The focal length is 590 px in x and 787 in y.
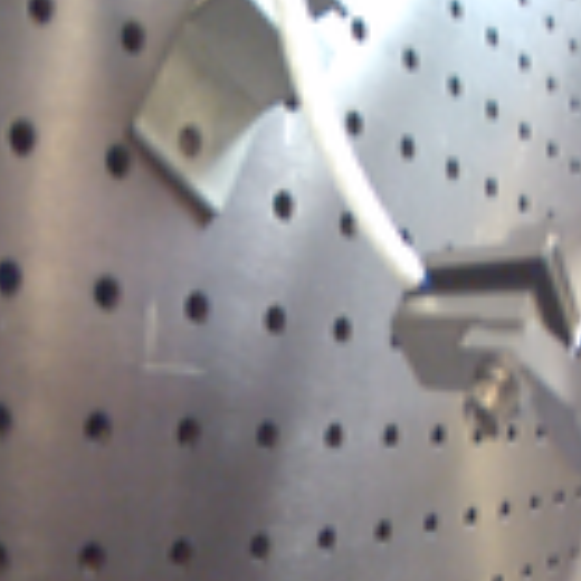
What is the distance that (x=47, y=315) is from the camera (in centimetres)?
12.6

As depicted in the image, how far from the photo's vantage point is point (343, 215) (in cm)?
18.3

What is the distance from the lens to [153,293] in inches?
5.59

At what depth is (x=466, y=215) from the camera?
0.213m

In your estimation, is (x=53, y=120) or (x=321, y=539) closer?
(x=53, y=120)

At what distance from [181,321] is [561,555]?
0.730 ft

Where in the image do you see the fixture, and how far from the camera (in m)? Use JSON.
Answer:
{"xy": [192, 103], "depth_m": 0.143}

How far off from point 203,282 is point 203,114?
32 millimetres

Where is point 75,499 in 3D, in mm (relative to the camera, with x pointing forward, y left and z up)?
(129, 51, -37)

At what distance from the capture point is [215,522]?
15.1 centimetres

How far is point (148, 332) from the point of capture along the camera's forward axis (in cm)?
14.1

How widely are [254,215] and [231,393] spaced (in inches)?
1.44

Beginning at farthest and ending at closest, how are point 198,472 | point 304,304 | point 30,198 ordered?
point 304,304 > point 198,472 > point 30,198

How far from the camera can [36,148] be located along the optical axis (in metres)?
0.125

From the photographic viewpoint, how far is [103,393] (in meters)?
0.134

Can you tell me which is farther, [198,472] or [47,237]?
[198,472]

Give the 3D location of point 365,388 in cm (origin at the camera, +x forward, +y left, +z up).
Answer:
(18.3, -2.4, -2.3)

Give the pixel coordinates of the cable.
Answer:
(349, 159)

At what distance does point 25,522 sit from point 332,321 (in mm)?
96
